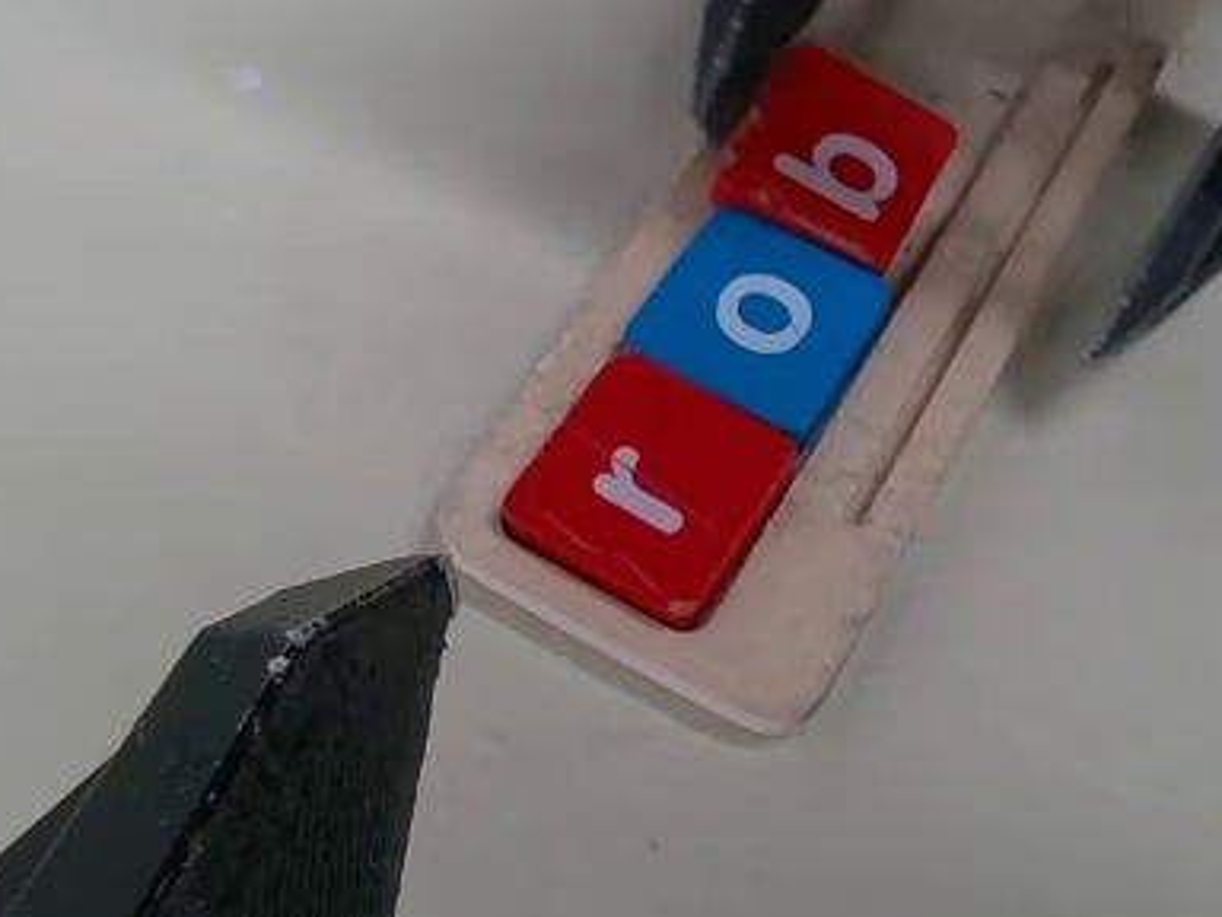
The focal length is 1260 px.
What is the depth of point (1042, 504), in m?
0.185
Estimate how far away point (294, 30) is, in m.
0.212
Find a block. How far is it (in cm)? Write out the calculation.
Location: (758, 313)
Edges: (673, 269), (855, 368)
Apparent size = √((855 − 673)² + (368 − 269)²) = 207 px
Physical size ≈ 3.1 cm
Depth = focal length × physical size / apparent size = 1260 × 3.1 / 207 = 18.9 cm
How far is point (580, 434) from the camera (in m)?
0.174
